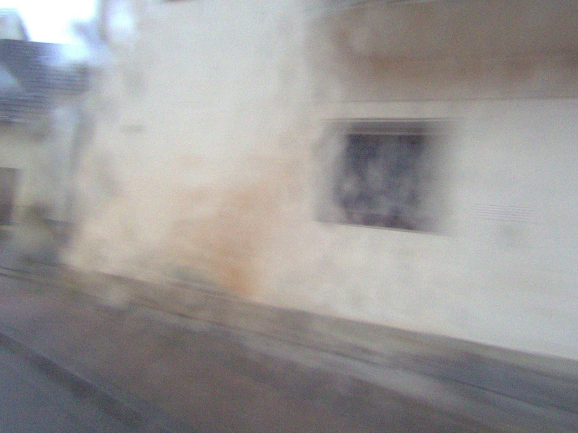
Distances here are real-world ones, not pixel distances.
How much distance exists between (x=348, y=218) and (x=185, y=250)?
2.23 m

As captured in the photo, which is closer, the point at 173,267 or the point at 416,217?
the point at 416,217

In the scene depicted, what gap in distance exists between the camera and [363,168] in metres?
4.45

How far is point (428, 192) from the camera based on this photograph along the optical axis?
4.15 metres

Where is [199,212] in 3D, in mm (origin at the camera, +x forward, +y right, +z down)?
(4780, -1201, -52)

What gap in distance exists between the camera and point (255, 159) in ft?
15.0

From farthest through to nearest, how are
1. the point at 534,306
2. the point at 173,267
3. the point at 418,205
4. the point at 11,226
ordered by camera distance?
the point at 11,226, the point at 173,267, the point at 418,205, the point at 534,306

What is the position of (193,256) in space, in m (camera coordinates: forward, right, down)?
(4.79, -1.28, 0.52)

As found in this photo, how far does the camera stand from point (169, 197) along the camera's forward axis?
4.96 meters

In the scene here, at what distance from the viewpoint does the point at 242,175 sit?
4637mm

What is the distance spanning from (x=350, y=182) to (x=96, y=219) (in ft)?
12.5

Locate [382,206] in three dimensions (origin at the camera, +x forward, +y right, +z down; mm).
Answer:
(4364, 1137, -120)

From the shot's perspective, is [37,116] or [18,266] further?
[37,116]

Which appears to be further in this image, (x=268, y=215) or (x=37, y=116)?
(x=37, y=116)

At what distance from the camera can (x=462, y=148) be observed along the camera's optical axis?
12.5 ft

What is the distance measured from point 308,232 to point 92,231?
133 inches

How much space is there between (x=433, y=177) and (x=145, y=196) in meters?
3.85

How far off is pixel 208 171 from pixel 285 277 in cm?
172

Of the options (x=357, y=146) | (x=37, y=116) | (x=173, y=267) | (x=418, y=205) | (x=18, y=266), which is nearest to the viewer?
(x=418, y=205)

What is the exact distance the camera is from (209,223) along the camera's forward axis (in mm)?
4749

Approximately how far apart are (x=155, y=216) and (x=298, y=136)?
2.29 metres

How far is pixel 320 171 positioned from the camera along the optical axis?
4.28m

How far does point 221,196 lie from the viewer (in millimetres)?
4693
